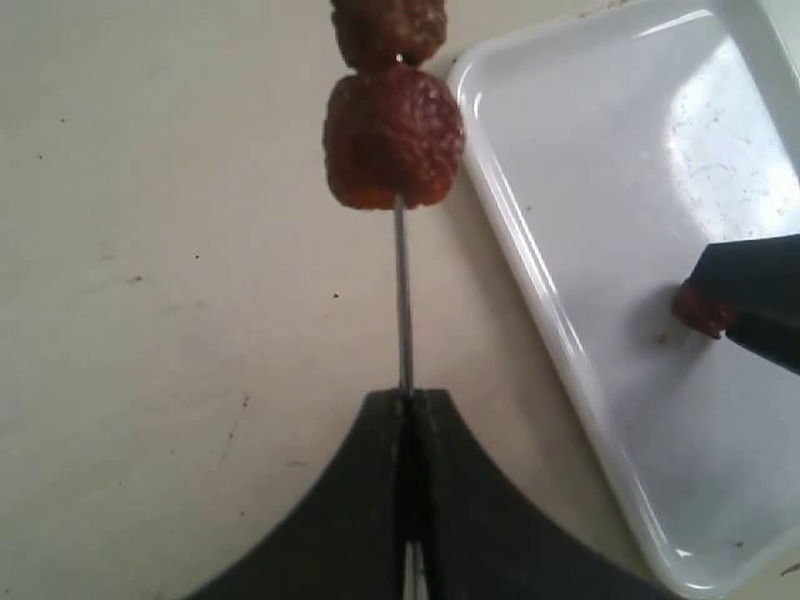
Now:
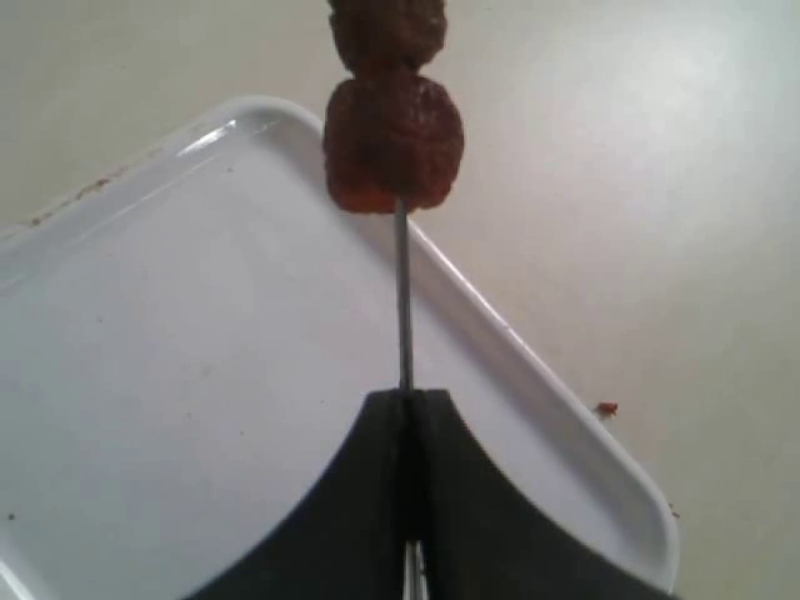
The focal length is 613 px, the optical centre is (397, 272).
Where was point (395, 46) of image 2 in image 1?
moved
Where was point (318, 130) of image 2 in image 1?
[759, 10]
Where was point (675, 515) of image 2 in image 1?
out of view
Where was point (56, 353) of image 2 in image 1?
[568, 114]
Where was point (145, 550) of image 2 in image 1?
[599, 263]
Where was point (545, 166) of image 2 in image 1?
out of view
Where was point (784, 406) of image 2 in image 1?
out of view
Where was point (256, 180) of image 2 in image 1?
[706, 35]
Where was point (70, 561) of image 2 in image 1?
[558, 251]
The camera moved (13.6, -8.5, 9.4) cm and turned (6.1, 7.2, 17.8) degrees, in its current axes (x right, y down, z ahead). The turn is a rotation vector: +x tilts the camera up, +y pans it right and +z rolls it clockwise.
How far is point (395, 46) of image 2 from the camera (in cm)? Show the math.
Same point in image 1: it moved, so can't triangulate
Depth by eye: about 10.9 cm
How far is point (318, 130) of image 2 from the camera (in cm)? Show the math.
Same point in image 1: (759, 10)
Lens distortion: small
Corrected for the turn = (759, 10) rotated by (-6.1, -7.2, -17.8) degrees = (573, 19)
Disparity in x = 573 - 318 = 255 px
Pixels from centre = 573 - 397 = 176 px
Depth = (focal length * move right - pixels from centre * move ahead) / disparity = (613 * 13.6 - 176 * 9.4) / 255 = (8336.8 - 1654.4) / 255 = 6682.4 / 255 = 26.2 cm
